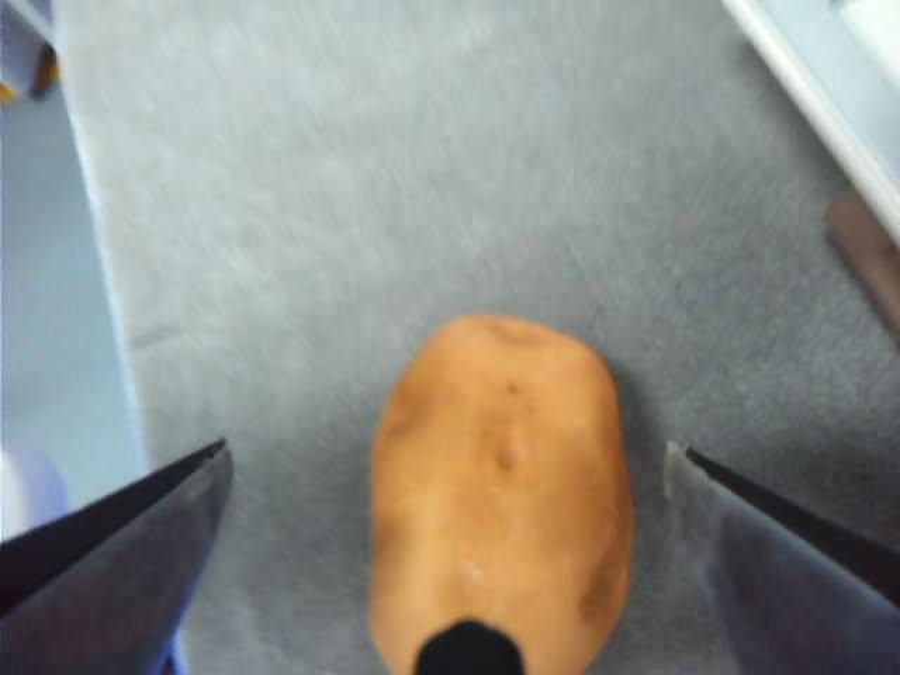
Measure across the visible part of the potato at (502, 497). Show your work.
Real size ≈ 6.6 cm
Endpoints: (500, 632), (505, 316)
Size in the image = √((505 − 500)² + (632 − 316)²) = 316 px
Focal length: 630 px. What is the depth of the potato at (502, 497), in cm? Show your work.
Depth = focal length × real size ÷ size in the image = 630 × 6.6 ÷ 316 = 13.2 cm
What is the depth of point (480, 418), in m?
0.13
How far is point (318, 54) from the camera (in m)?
0.23
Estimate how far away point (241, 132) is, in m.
0.23
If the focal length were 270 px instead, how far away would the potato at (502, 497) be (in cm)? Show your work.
Depth = focal length × real size ÷ size in the image = 270 × 6.6 ÷ 316 = 5.6 cm
